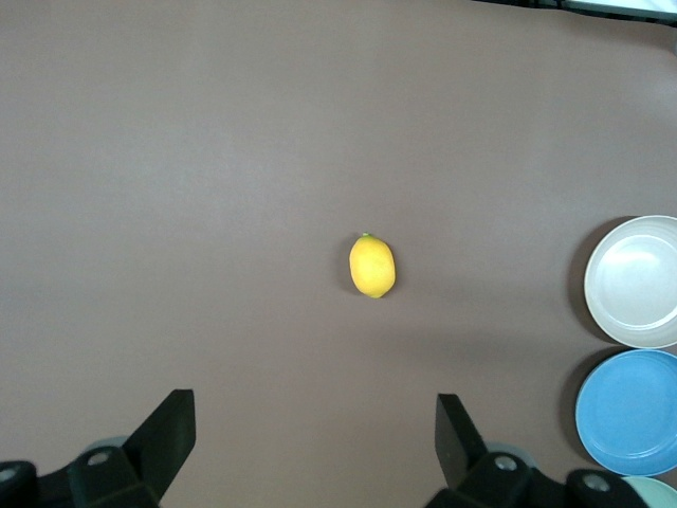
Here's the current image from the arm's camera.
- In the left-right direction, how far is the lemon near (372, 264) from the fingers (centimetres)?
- 5.2 centimetres right, approximately.
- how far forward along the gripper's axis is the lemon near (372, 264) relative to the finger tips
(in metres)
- Around 0.402 metres to go.
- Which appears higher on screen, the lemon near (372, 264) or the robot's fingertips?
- The lemon near (372, 264) is higher in the picture.
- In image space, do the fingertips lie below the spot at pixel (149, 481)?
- No.
